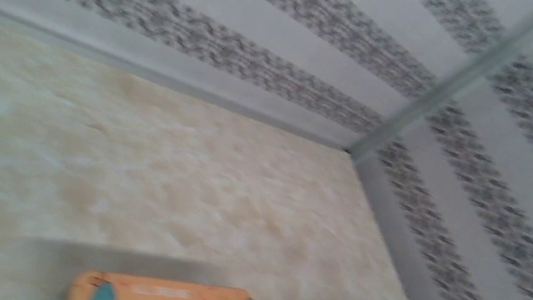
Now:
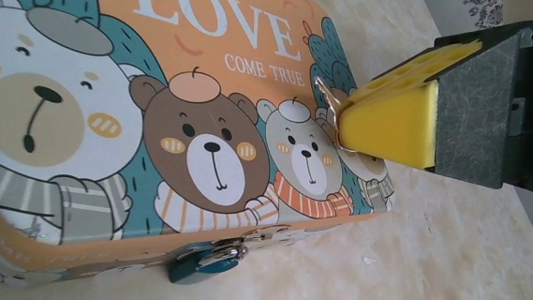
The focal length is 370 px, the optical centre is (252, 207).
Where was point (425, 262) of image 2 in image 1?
out of view
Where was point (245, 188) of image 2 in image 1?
out of view
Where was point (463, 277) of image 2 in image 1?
out of view
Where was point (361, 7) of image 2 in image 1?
[305, 226]
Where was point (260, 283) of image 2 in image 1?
out of view
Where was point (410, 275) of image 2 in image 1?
out of view
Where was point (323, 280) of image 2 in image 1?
out of view
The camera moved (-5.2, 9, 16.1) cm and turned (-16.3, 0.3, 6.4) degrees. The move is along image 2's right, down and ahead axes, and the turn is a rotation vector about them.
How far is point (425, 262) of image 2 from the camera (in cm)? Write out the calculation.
Match in image 1: out of view, so can't triangulate
Depth by eye: about 32.8 cm
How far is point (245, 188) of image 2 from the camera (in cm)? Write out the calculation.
Match in image 1: out of view, so can't triangulate
Depth by eye: about 12.9 cm
